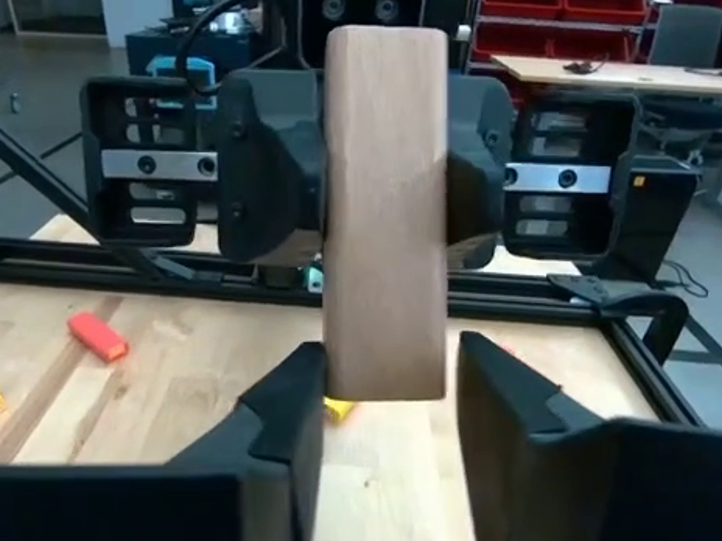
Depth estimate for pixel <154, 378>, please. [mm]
445 mm
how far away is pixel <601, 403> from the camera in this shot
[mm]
477 mm
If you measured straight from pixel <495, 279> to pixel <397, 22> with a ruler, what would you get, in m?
0.463 m
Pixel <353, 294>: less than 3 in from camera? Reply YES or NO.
NO
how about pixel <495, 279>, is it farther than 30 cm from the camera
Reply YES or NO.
YES
